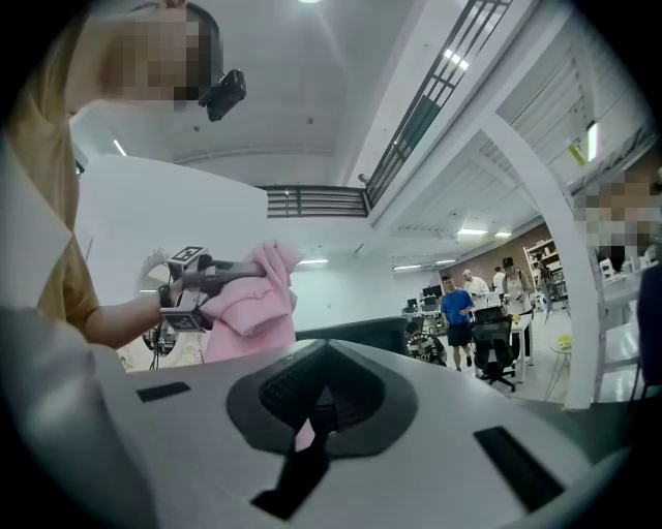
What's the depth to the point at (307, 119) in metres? It's roughly 3.54 m from the lens.
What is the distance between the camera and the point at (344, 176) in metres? Roughly 4.90 m.
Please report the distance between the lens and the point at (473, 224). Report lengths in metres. Its depth is about 3.43 m.
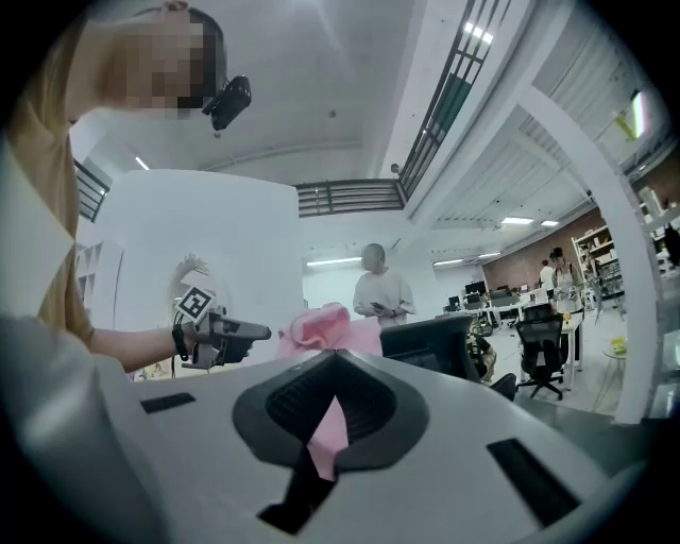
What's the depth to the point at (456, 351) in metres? It's roughly 0.25 m from the lens.
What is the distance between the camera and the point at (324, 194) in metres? Roughly 3.23 m.
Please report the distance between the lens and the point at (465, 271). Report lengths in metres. Its depth is about 5.34 m.
